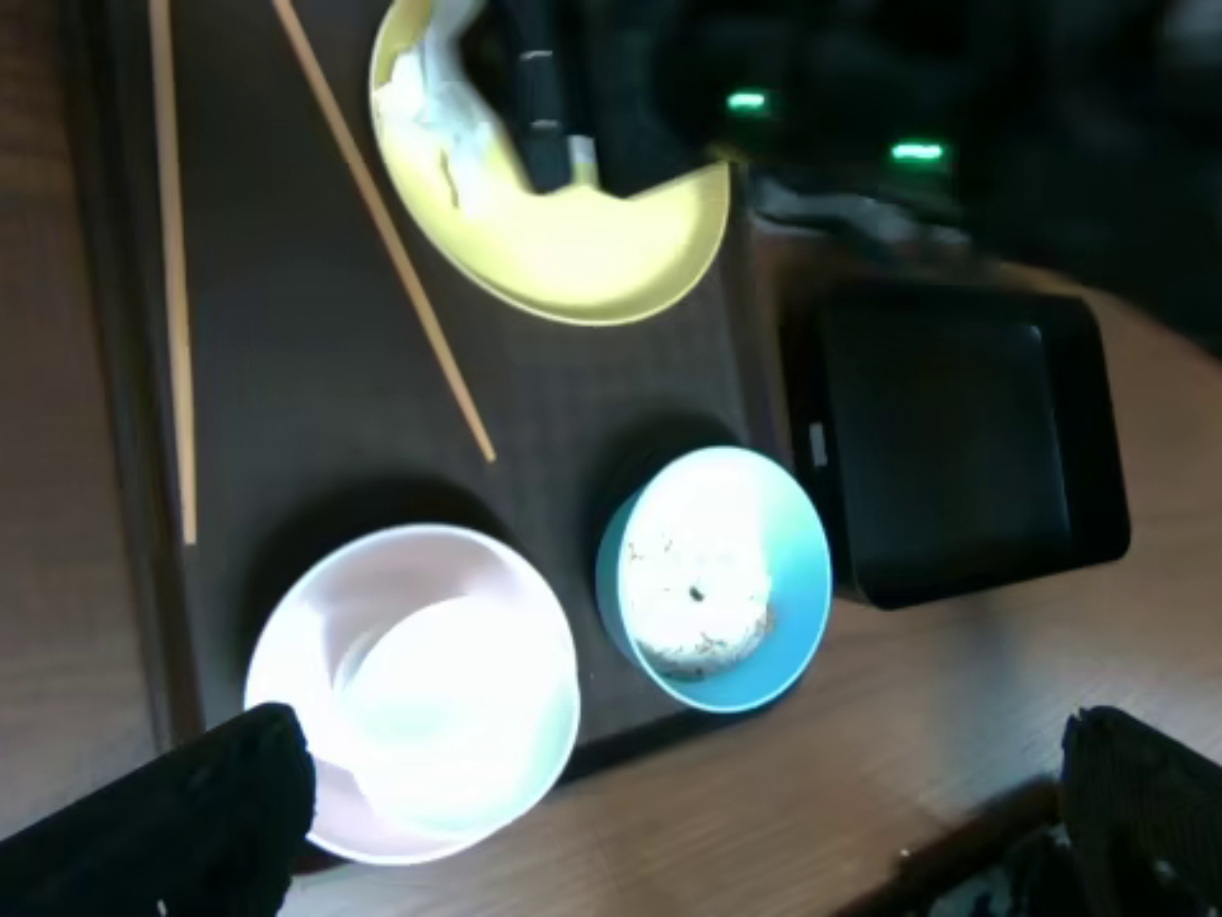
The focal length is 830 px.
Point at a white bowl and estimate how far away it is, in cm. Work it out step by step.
Location: (411, 569)
Opposite edges: (349, 543), (489, 835)
Size in the image = sqrt((489 - 349)**2 + (835 - 543)**2) = 324 px
Real size ~ 12.3 cm
Depth = focal length * real size / size in the image = 830 * 12.3 / 324 = 31.5 cm
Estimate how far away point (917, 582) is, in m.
0.511
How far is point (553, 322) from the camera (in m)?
0.398
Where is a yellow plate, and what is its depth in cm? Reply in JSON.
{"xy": [591, 258], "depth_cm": 41.2}
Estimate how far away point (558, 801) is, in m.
0.371
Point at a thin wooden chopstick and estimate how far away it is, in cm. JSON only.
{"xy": [378, 212], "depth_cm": 35.8}
